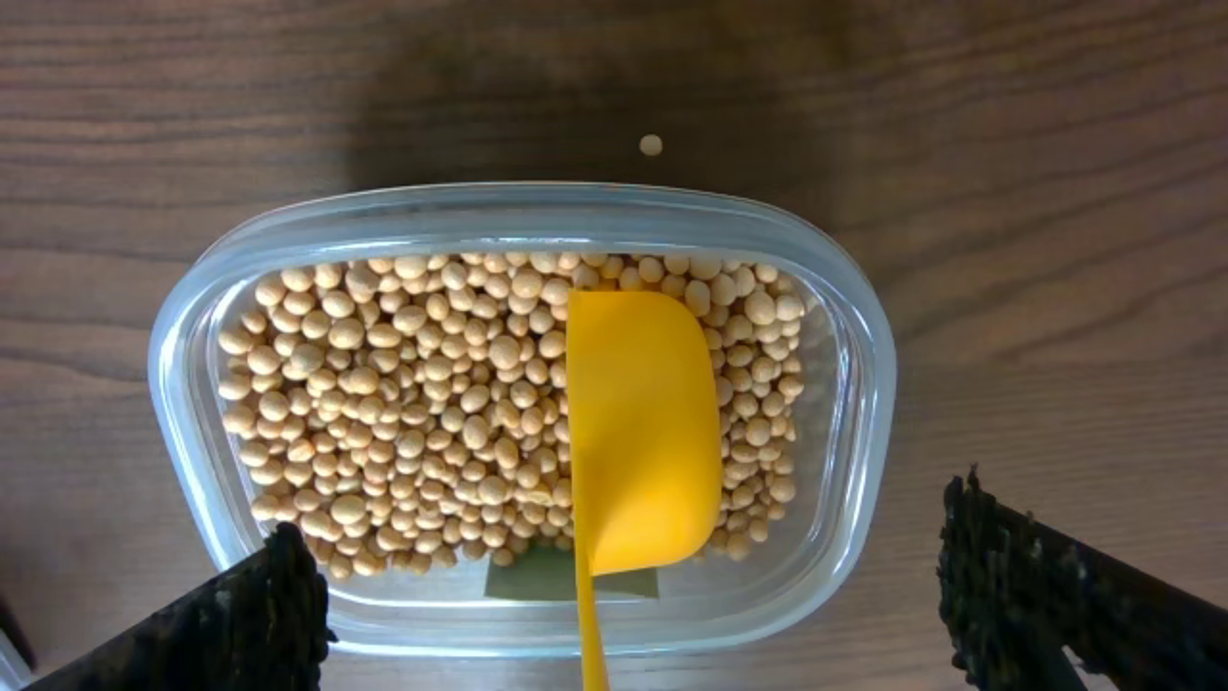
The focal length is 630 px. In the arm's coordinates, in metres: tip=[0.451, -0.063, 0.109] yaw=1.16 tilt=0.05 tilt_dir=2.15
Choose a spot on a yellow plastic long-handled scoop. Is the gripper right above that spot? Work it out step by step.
Yellow plastic long-handled scoop: pixel (641, 384)
Going straight down, the gripper lands at: (603, 440)
Offset right in the image ≈ 0.009 m
Offset up in the image ≈ 0.009 m
Image right, in the arm's axes = (cos(yaw), sin(yaw)) = (cos(1.16), sin(1.16)) = (0.399, 0.917)
Image up, in the arm's axes = (-sin(yaw), cos(yaw)) = (-0.917, 0.399)
Move = offset right × image right + offset up × image up = 0.009 × (0.399, 0.917) + 0.009 × (-0.917, 0.399) = (-0.005, 0.012) m
Target = tip + move = (0.451, -0.063) + (-0.005, 0.012) = (0.446, -0.051) m
Length of the move = √((-0.005)² + 0.012²) = 0.013 m
Lined up (within 0.02 m)? 0.013 < 0.02, so yes
